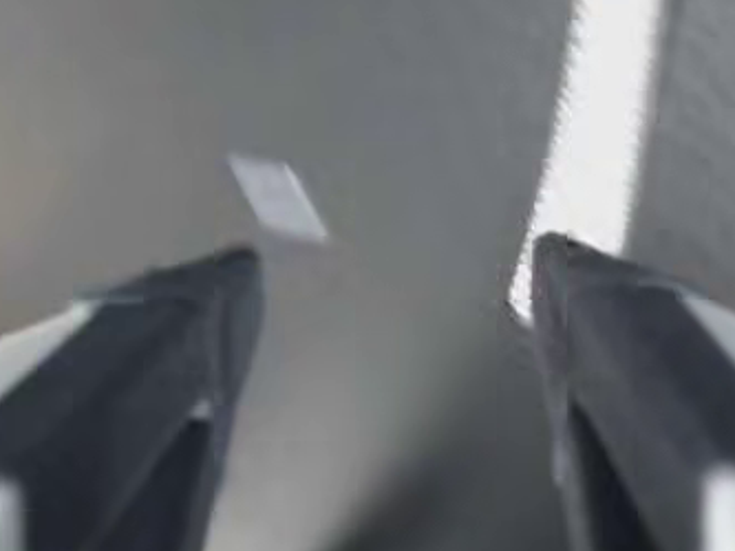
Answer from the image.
Which one is closer up, the surface at (x=446, y=133) or the tape square at (x=279, y=199)?
(A) the surface at (x=446, y=133)
(B) the tape square at (x=279, y=199)
Answer: A
What's the straight distance from the surface at (x=9, y=219) over to the tape square at (x=279, y=199)?
(A) 106 mm
(B) 165 mm
(C) 68 mm
(D) 44 mm
Answer: A
What depth would a depth sensor at the camera report for the surface at (x=433, y=122)?
(A) 413 mm
(B) 65 mm
(C) 120 mm
(D) 223 mm
Answer: D
What distance separates the surface at (x=433, y=122) from the surface at (x=733, y=241)?
(A) 24 mm
(B) 108 mm
(C) 50 mm
(D) 11 mm
Answer: C
